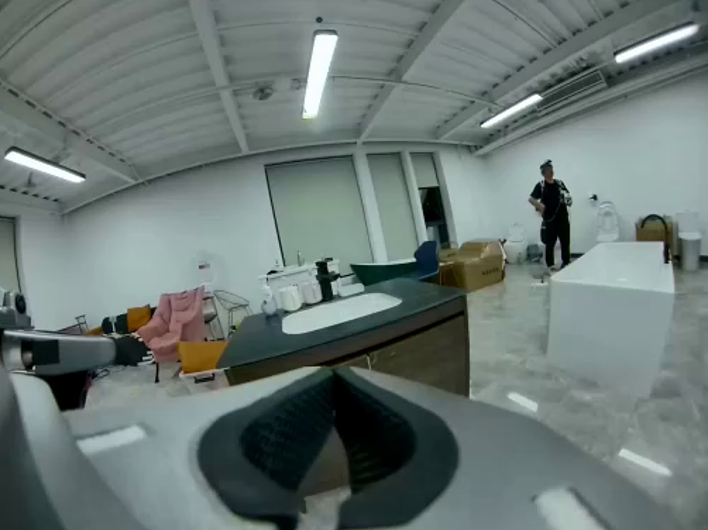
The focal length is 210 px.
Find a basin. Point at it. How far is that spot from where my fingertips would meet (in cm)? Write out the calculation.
Where the fingertips would meet: at (323, 362), depth ≈ 10.7 cm
Basin: at (320, 317), depth ≈ 74.1 cm
Ahead = object depth - fingertip depth = 74.1 - 10.7 = 63.4 cm
Right of the fingertips ≈ -4.9 cm
Down from the fingertips ≈ 14.4 cm
Total distance = √(ahead² + right² + down²) = √(63.4² + (-4.9)² + 14.4²) = 65.2 cm
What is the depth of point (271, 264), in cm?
327.5
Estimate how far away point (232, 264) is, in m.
3.104
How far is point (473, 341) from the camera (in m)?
1.547
